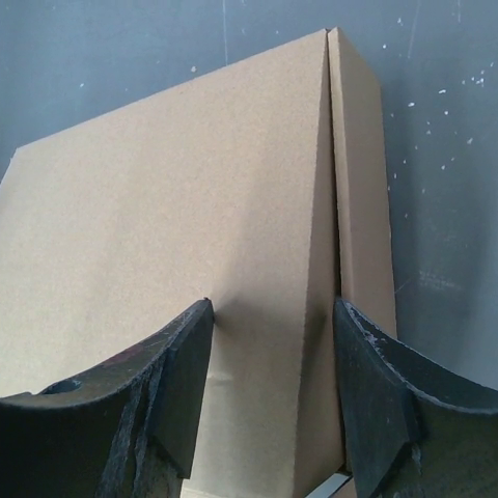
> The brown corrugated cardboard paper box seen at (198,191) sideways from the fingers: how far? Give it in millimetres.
Roughly 32 millimetres left.
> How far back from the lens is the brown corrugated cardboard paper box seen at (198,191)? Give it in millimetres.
Approximately 174 millimetres.
